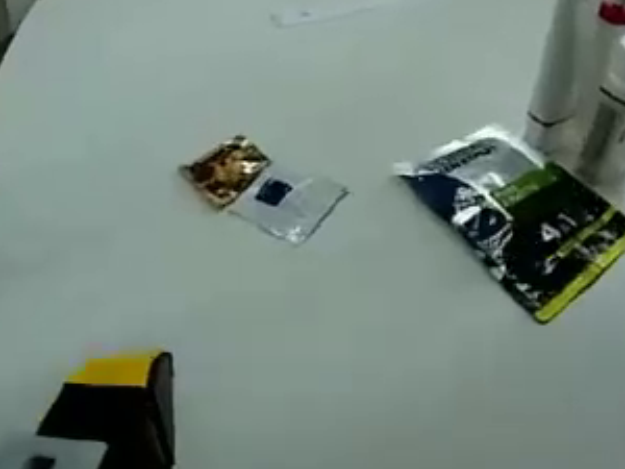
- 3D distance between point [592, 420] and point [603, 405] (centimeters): 1.1
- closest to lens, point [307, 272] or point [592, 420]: point [592, 420]
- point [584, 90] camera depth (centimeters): 28.1
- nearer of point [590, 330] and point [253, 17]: point [590, 330]
